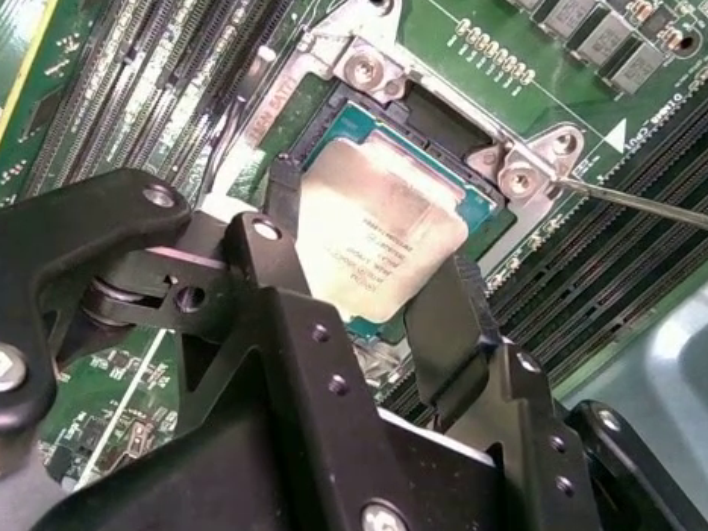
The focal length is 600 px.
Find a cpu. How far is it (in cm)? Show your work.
Position in the image: (387, 219)
Edge pixels: (307, 155), (433, 274)
Apparent size = √((433 - 307)² + (274 - 155)²) = 173 px
Real size ≈ 4.5 cm
Depth = focal length · real size / apparent size = 600 · 4.5 / 173 = 15.6 cm
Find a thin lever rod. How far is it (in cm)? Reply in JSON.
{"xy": [687, 214], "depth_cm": 11.0}
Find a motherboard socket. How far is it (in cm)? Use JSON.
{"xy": [361, 70], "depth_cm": 13.2}
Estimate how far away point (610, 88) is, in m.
0.138
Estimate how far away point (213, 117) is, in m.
0.142
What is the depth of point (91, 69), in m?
0.134
